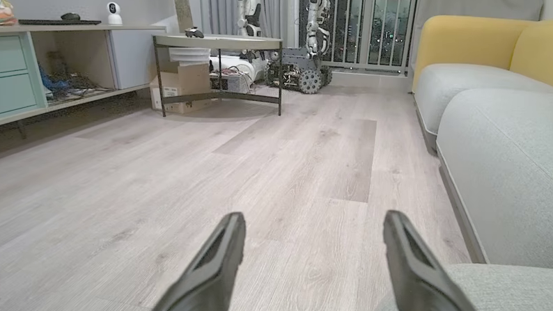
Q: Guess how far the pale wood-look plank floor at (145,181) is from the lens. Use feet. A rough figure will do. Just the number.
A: 4
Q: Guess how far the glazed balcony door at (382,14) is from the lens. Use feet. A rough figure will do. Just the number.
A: 12
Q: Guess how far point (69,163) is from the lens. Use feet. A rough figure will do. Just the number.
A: 5
